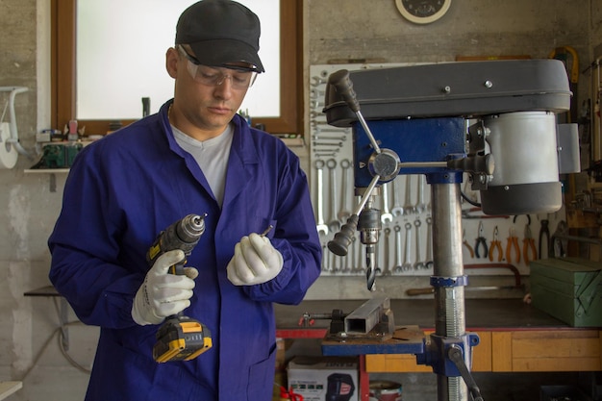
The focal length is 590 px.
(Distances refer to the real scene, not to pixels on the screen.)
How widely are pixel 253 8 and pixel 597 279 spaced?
2315 millimetres

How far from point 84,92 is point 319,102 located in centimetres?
143

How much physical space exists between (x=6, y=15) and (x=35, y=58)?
0.29 m

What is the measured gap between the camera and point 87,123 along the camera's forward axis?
138 inches

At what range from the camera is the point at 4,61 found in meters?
3.42

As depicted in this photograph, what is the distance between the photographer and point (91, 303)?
4.27 ft

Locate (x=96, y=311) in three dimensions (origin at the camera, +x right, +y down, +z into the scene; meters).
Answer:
(-0.44, 0.24, 1.28)

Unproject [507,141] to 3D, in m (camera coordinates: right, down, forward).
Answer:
(0.40, -0.11, 1.15)

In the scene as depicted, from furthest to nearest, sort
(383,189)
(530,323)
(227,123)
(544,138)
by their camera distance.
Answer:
(383,189) > (530,323) > (227,123) > (544,138)

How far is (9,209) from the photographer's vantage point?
135 inches

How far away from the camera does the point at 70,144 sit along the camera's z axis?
10.7 feet

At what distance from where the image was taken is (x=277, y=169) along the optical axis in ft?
4.98

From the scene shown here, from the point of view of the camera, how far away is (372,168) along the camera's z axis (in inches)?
46.2

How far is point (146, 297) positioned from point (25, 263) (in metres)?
2.55

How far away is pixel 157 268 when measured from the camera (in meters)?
1.18

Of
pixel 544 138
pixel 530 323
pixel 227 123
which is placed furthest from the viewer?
pixel 530 323

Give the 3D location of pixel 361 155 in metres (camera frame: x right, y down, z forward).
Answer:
(0.12, -0.09, 1.21)

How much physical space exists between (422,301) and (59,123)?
7.72ft

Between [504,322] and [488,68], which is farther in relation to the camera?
[504,322]

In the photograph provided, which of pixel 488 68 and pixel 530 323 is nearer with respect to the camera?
pixel 488 68

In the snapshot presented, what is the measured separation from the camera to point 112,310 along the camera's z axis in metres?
1.27

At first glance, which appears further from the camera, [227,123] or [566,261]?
[566,261]

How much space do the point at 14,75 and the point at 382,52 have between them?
212 centimetres
